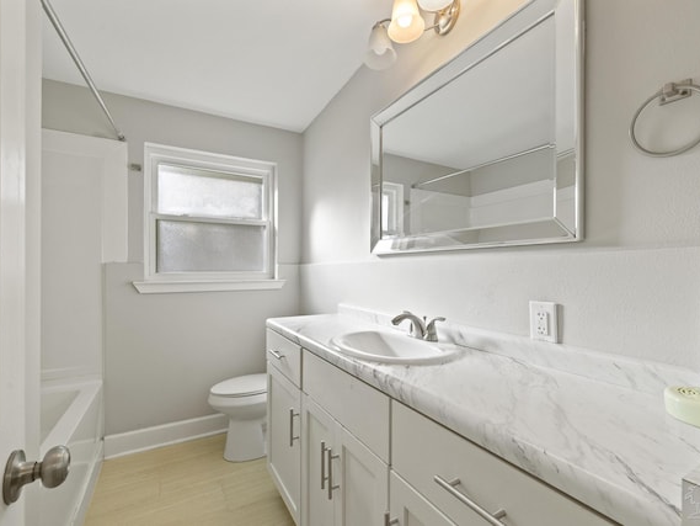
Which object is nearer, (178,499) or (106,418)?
(178,499)

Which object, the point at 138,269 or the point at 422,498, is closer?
the point at 422,498

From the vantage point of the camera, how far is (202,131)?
2.38 meters

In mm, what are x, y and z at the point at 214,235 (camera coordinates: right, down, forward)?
(-1035, -208, 2503)

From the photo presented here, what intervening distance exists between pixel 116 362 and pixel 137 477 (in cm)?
69

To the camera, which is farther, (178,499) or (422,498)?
(178,499)

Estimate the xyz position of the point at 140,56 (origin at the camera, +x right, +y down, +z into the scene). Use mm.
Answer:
(-1156, -1148, 1820)

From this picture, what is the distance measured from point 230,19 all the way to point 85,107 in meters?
1.15

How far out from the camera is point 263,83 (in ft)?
6.76

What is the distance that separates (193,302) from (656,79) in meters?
2.54

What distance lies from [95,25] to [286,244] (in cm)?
163

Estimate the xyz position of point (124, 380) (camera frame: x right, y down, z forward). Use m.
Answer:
(-1.46, 0.76, 2.14)

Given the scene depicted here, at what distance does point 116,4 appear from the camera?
4.90ft

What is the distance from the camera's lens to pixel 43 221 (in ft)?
5.48

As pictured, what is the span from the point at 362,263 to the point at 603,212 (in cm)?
120

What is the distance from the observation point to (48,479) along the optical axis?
48 cm

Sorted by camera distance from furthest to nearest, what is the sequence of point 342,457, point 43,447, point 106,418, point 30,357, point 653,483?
point 106,418, point 43,447, point 342,457, point 30,357, point 653,483

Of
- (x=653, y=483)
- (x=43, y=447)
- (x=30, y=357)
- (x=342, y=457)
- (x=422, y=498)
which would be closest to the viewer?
(x=653, y=483)

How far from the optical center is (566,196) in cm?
88

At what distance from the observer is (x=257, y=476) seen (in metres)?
1.88

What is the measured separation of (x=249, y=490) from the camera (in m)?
1.75

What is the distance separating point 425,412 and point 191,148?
240 cm

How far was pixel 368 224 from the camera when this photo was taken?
5.91 feet
